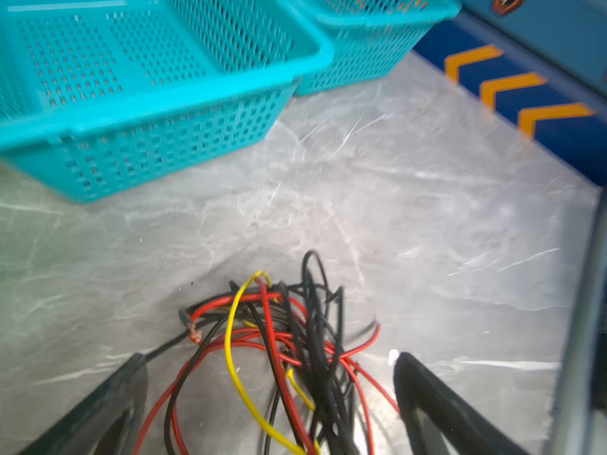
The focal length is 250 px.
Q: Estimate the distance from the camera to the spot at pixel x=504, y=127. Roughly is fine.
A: 462 millimeters.
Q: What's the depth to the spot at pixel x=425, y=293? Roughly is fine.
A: 258 millimeters.
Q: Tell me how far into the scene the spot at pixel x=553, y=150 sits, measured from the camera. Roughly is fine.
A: 511 millimeters.
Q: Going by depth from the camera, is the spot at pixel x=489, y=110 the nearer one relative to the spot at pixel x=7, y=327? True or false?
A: False.
